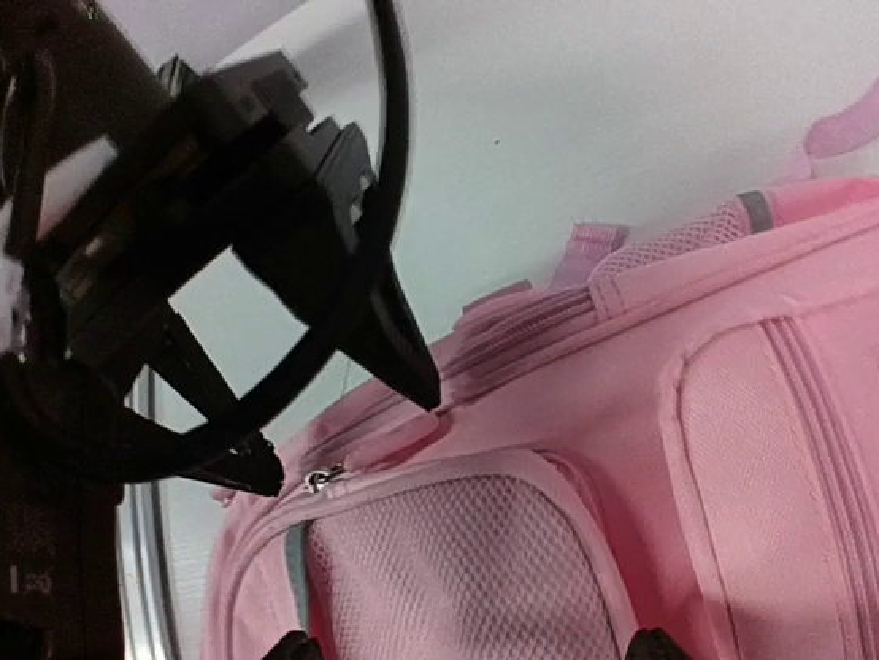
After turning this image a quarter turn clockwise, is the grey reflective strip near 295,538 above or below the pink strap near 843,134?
above
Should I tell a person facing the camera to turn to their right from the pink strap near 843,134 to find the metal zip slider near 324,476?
yes
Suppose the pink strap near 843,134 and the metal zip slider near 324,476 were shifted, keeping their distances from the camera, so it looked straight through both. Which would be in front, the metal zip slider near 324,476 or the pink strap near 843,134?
the metal zip slider
